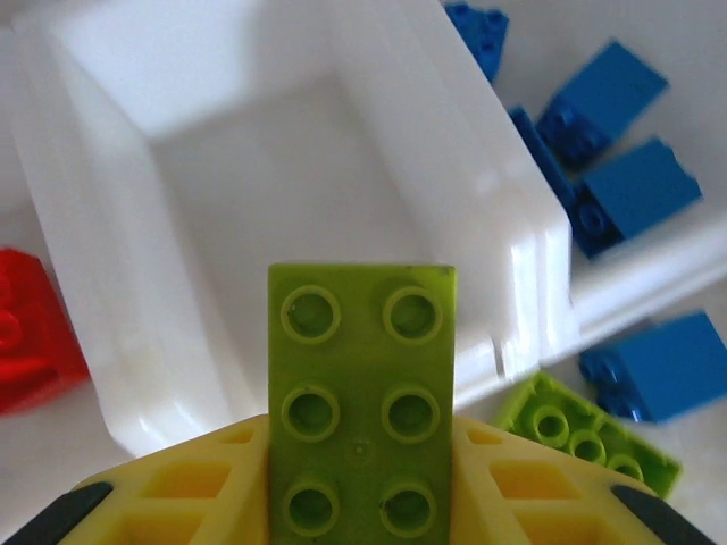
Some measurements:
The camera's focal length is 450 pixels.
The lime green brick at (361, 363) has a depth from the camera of 7.3cm.
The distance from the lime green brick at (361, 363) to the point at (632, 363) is 14.1cm.
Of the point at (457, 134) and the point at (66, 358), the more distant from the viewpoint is the point at (66, 358).
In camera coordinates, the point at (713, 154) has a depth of 18.7cm.
